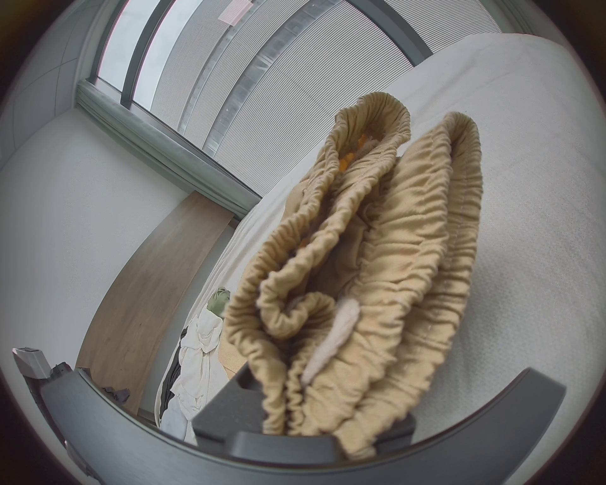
**Question:** How much distance lies between the spot at pixel <209, 323> and the spot at pixel <308, 98>, point to point? Measure in centimeters.
**Answer:** 108.3 cm.

**Question:** What's the as-the-crow-flies distance from the spot at pixel <226, 182> to the spot at pixel <289, 127>? Measure in centimeters.
**Answer:** 56.9 cm.

**Question:** What is the distance between the camera and the spot at pixel <175, 155>? Measure in centimeters.
**Answer:** 87.2 cm.

**Question:** how far away is the spot at pixel <209, 323> from the camera in this shot
Measure in centimeters.
**Answer:** 30.4 cm.

**Question:** is the spot at pixel <289, 127> nearer to camera compared to the spot at pixel <226, 182>
**Answer:** Yes.

**Question:** Range to the spot at pixel <239, 251>? Measure in centimeters.
**Answer:** 59.3 cm.

**Question:** Find the distance between the spot at pixel <308, 98> and the camera. Measure in centimeters.
**Answer:** 72.0 cm.

